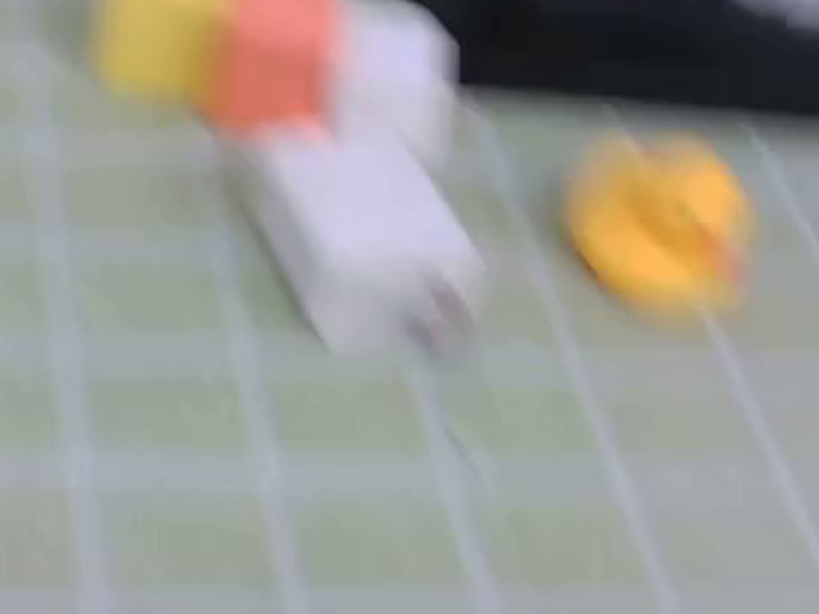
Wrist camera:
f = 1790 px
1. Pushing the white charger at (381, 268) in a straight line until it touches the yellow toy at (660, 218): which way does the white charger travel in the camera's view, right or left?
right
2. To help someone find the yellow toy, should I tell them to look right of the white charger in the image?
yes
